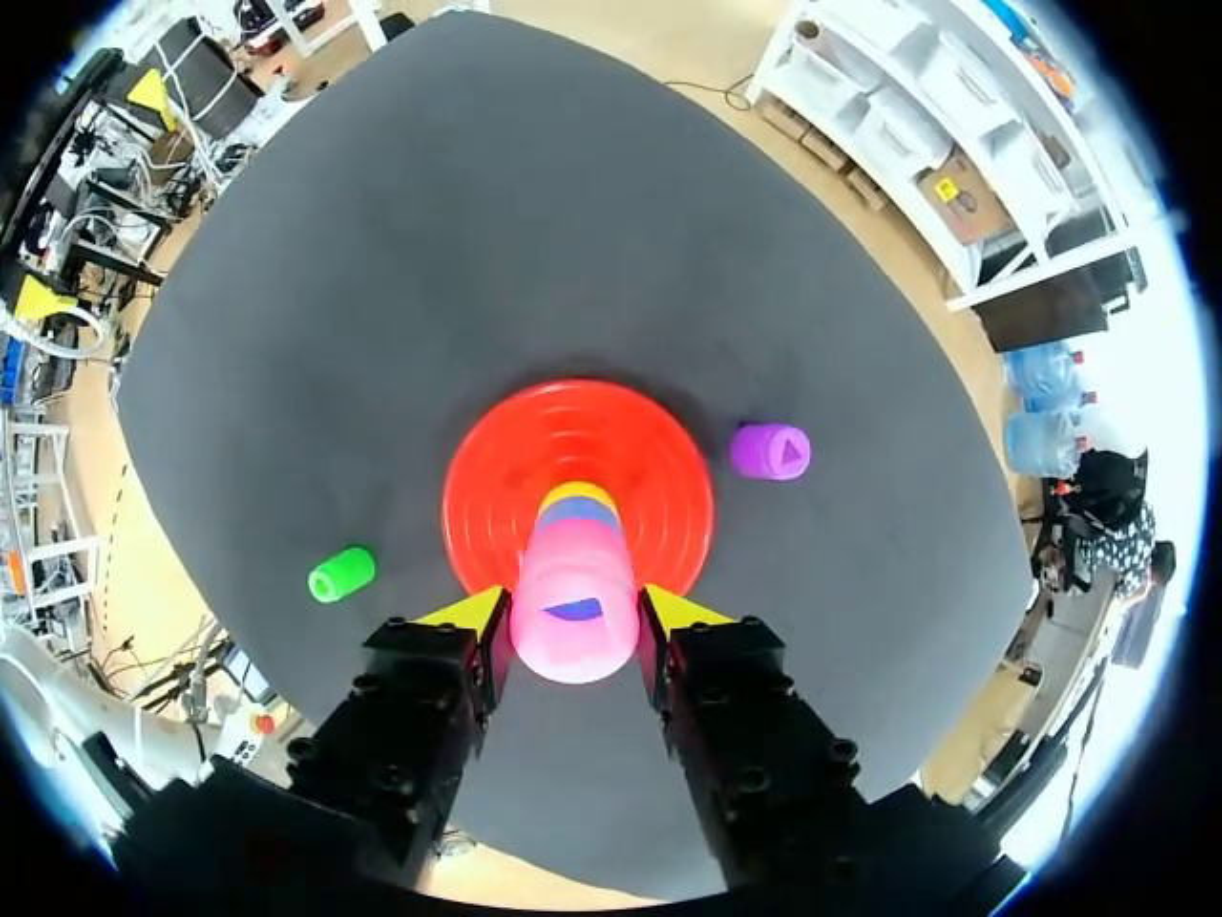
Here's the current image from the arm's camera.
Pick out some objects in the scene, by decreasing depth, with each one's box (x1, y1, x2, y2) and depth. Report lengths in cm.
cardboard box: [846, 168, 888, 212], 90.6 cm
cardboard box: [800, 126, 848, 172], 90.5 cm
red plate: [441, 380, 714, 594], 23.6 cm
purple cup: [729, 424, 811, 481], 22.1 cm

